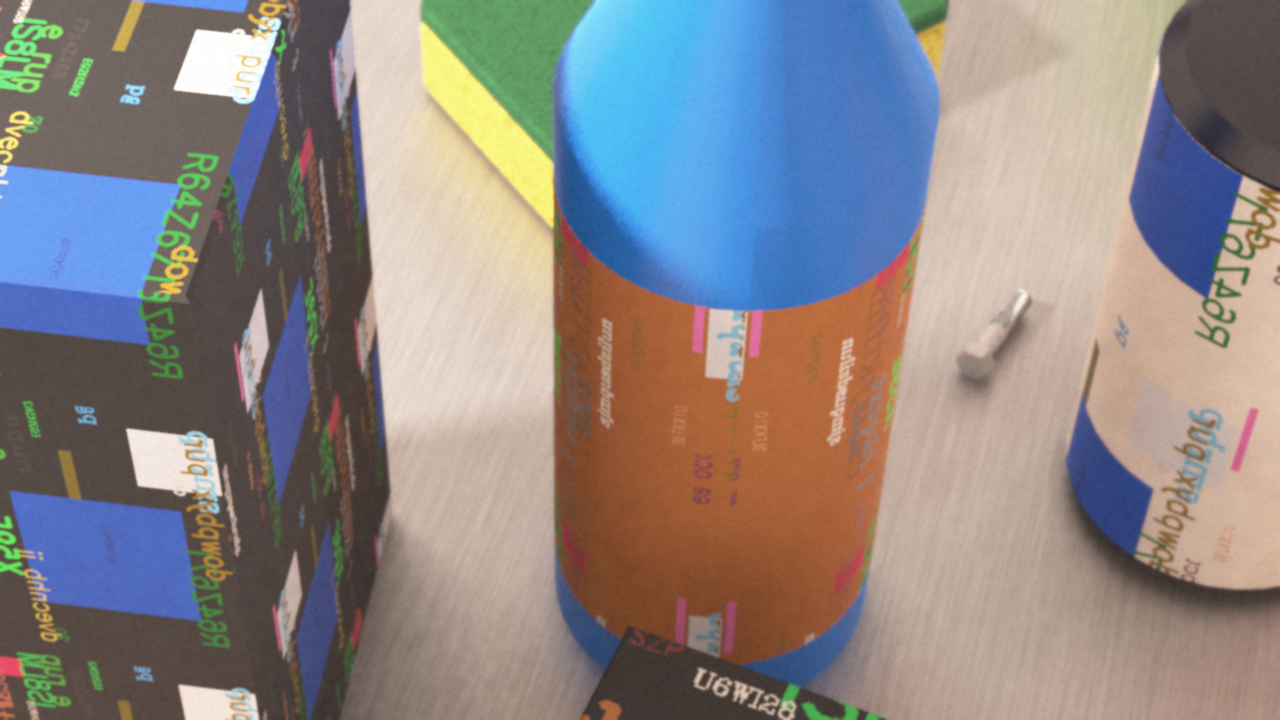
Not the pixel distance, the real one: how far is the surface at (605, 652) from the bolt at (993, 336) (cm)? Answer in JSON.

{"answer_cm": 12.4}

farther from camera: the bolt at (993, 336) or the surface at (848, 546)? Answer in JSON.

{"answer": "bolt at (993, 336)"}

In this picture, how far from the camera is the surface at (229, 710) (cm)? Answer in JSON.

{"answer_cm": 42.1}

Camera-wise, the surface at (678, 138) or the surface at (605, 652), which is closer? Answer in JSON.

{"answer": "surface at (678, 138)"}

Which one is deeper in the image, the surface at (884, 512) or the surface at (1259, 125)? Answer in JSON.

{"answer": "surface at (884, 512)"}

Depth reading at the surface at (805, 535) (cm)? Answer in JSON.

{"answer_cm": 46.8}

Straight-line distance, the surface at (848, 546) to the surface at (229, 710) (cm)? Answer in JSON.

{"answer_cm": 12.8}

